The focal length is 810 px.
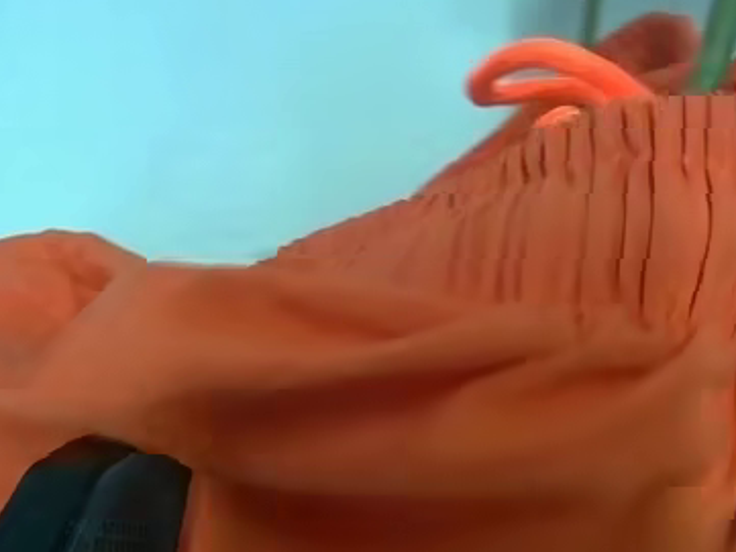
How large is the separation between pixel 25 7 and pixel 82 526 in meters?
0.350

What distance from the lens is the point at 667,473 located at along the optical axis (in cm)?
7.8

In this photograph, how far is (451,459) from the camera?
80mm

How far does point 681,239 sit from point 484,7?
249 millimetres

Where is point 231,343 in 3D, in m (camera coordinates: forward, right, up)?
(0.089, -0.015, -0.008)

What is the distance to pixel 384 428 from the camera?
8.3 centimetres

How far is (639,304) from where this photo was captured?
8.1 cm

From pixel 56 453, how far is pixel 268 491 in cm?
2.3

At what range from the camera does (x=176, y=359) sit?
0.089 meters

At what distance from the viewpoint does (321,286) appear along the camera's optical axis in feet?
0.297

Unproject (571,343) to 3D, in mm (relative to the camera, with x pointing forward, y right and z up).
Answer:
(80, 21, -7)

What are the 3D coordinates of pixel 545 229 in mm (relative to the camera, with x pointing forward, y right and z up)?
(87, 19, 5)

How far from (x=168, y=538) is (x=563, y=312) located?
0.156 ft

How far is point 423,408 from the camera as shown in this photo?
0.270 ft

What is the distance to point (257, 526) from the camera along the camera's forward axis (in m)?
0.091

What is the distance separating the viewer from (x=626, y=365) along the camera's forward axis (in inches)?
3.10

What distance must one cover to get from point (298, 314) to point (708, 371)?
0.044 meters

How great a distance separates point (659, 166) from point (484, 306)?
0.080 feet
